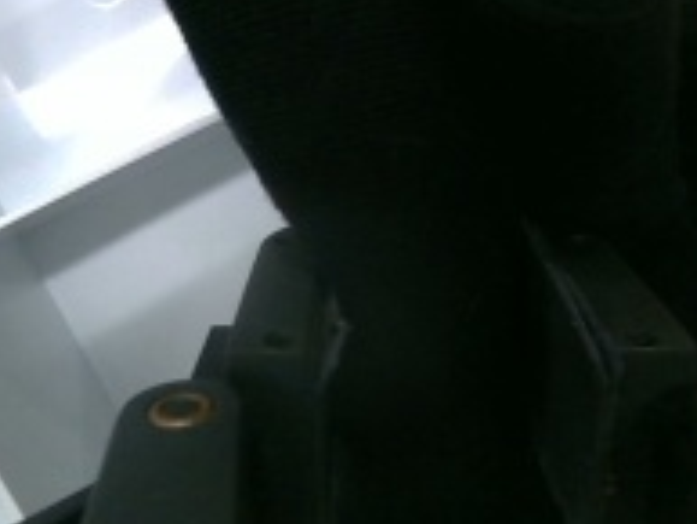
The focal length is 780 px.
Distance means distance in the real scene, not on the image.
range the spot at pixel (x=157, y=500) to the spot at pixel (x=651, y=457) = 4.5 cm
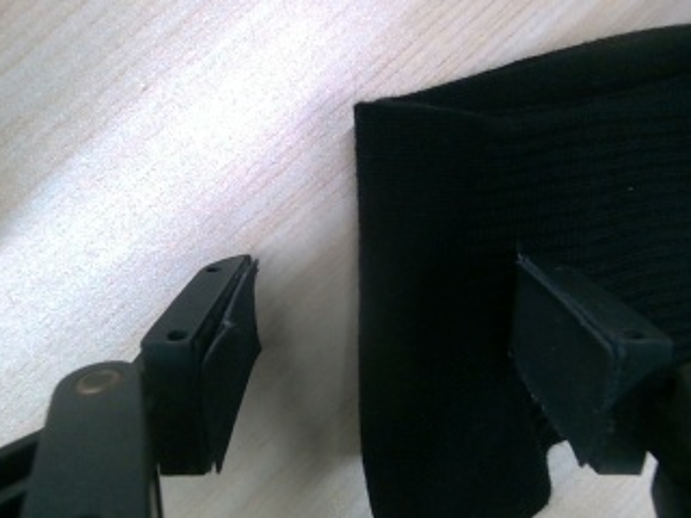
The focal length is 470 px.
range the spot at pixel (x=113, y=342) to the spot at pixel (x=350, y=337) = 5.2 cm
